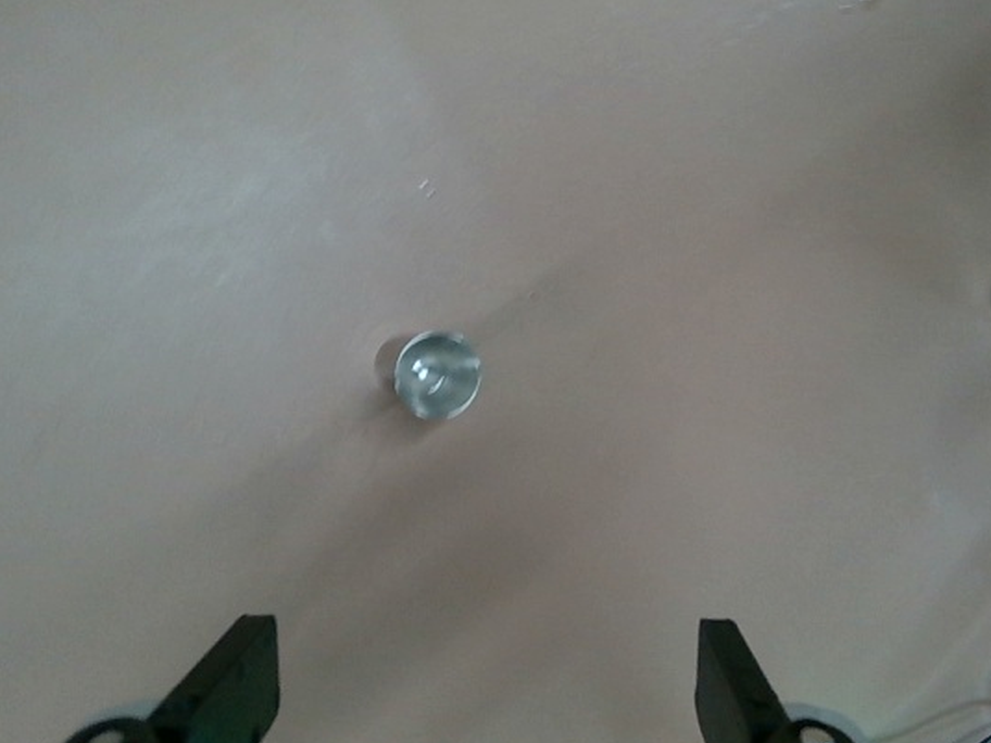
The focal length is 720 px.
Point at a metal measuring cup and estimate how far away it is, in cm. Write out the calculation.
Location: (438, 373)
Edges: (400, 400), (464, 341)
Apparent span = √((464 − 400)² + (400 − 341)²) = 87 px
Real span ≈ 4.9 cm
Distance = focal length × real span ÷ apparent span = 720 × 4.9 ÷ 87 = 40.6 cm
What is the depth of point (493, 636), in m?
0.54
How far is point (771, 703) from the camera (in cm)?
11.6
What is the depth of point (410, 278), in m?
0.50
